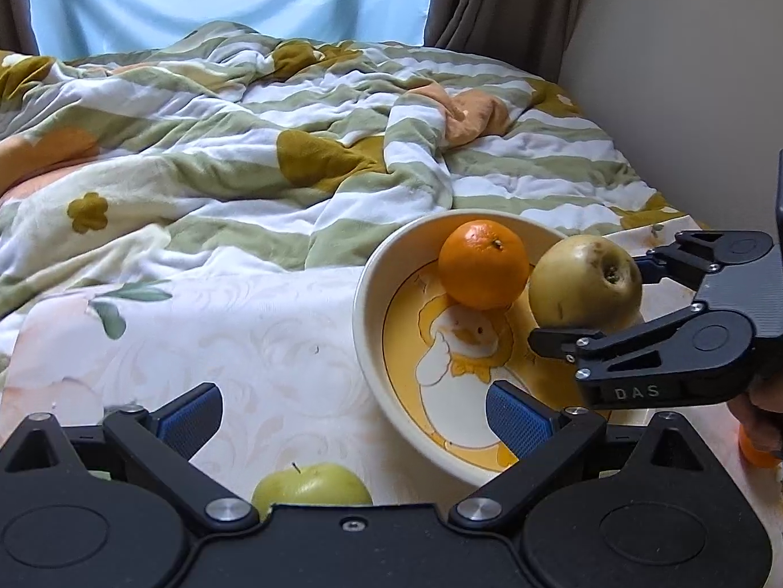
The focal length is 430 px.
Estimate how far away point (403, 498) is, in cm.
19.7
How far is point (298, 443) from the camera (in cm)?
21.2
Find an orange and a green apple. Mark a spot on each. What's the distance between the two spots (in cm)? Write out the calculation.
Orange: at (484, 268), depth ≈ 23.9 cm
Green apple: at (323, 482), depth ≈ 15.8 cm
Difference across the image ≈ 12.5 cm
Depth difference = 23.9 - 15.8 = 8.1 cm
Straight-line distance = sqrt(difference across the image^2 + depth difference^2) = sqrt(12.5^2 + 8.1^2) = 14.9 cm
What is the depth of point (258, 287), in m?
0.279
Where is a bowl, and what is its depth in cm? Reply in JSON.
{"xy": [427, 384], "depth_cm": 23.3}
